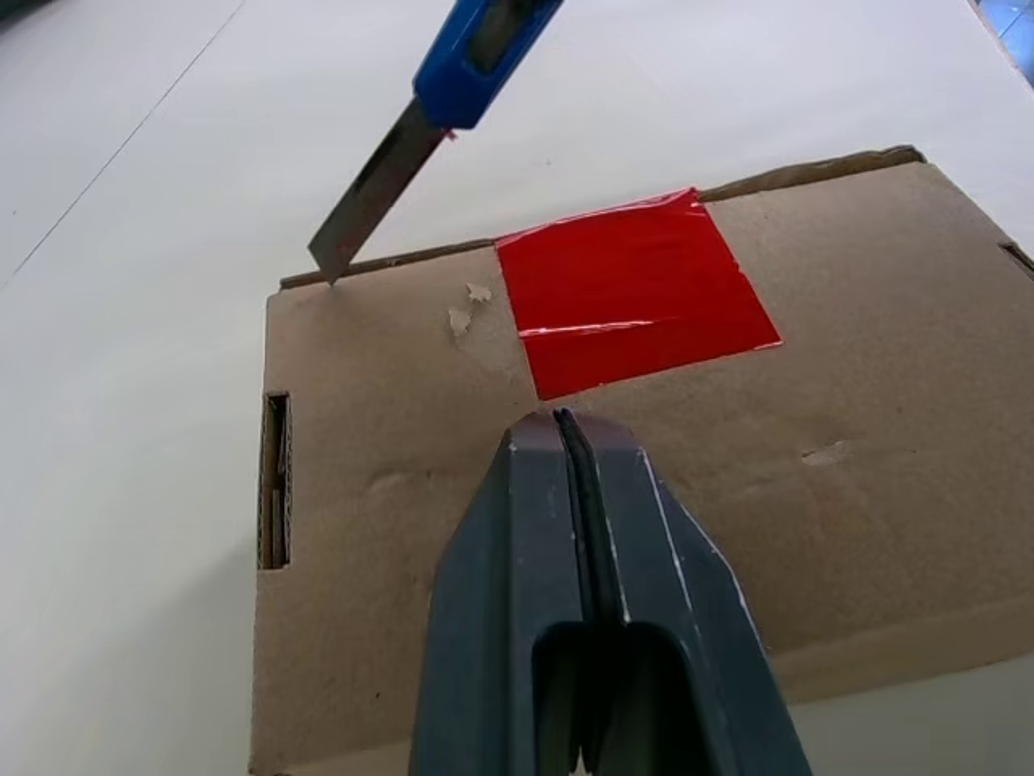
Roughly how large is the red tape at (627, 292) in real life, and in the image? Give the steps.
Real size ≈ 4.5 cm
Edges: (516, 320), (739, 265)
Size in the image = √((739 - 516)² + (320 - 265)²) = 230 px
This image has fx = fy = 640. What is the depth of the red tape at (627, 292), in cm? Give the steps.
Distance from the camera = focal length · real size / size in the image = 640 · 4.5 / 230 = 12.5 cm
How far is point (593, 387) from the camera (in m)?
0.113
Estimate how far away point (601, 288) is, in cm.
12.7
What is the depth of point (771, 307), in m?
0.118
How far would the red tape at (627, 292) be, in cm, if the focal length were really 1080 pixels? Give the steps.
Distance from the camera = focal length · real size / size in the image = 1080 · 4.5 / 230 = 21.1 cm
